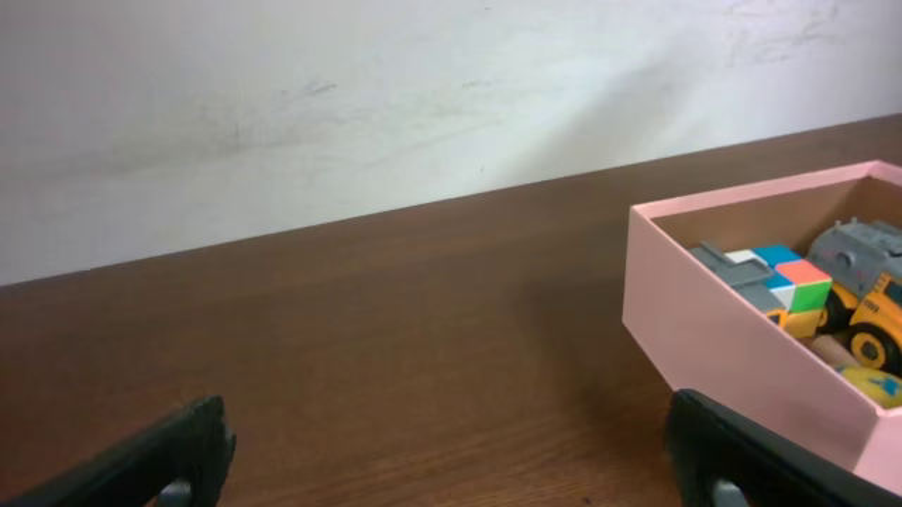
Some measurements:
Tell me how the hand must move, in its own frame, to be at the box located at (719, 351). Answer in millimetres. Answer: right 145 mm / down 83 mm / forward 127 mm
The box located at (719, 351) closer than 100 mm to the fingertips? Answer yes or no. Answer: no
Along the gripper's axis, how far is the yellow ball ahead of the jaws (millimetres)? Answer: ~105 mm
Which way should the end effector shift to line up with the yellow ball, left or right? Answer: right
